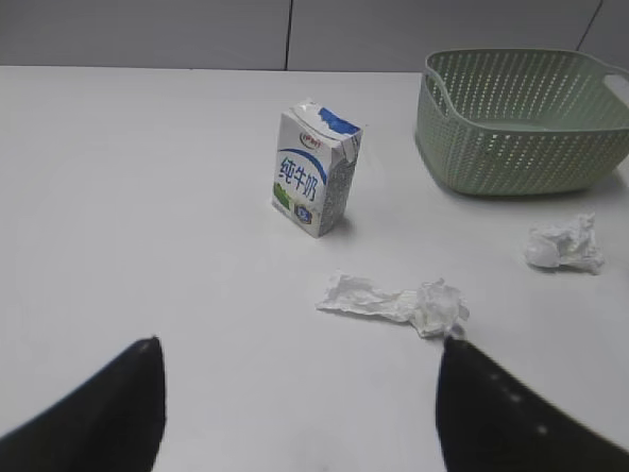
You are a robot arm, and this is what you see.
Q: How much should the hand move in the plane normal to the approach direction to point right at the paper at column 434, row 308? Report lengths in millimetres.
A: right: 101; down: 111
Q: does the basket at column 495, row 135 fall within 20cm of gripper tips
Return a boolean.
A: False
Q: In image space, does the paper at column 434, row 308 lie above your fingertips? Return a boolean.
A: True
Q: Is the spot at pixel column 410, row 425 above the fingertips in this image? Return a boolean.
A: False
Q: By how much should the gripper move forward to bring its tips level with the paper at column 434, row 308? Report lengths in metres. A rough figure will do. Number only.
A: 0.24
